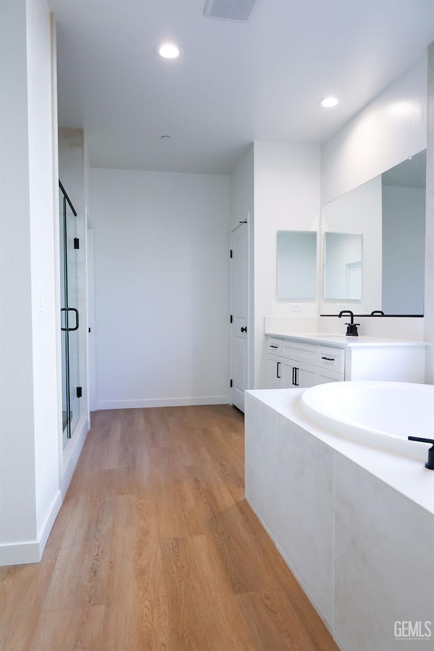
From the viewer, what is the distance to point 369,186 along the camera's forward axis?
318cm

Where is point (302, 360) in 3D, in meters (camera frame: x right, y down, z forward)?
(0.62, 0.26, 3.12)

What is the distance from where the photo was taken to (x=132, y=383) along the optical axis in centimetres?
461

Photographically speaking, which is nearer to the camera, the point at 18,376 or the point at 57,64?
the point at 18,376

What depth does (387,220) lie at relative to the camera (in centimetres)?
297

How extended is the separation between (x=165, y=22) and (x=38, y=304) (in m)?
1.62

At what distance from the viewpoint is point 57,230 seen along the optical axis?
7.28ft

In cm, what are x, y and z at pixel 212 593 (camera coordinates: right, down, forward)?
(-2, 95, 151)

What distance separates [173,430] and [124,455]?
0.71m

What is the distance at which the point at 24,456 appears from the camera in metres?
1.69

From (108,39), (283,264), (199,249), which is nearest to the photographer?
(108,39)

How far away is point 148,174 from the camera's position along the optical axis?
15.1 ft

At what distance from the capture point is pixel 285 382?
11.2ft

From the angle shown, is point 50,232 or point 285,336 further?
point 285,336

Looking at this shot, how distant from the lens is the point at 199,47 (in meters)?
2.43

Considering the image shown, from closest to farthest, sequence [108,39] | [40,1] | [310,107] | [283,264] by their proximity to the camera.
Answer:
[40,1], [108,39], [310,107], [283,264]

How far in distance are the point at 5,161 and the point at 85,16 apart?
3.58 ft

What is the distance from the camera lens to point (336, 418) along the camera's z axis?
145cm

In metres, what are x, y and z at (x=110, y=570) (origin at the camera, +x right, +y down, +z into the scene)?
(-0.41, 0.96, 1.66)

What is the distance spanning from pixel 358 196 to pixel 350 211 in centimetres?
16

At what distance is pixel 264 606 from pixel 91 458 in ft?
6.15

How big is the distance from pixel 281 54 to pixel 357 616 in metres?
2.75

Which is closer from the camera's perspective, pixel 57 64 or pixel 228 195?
pixel 57 64
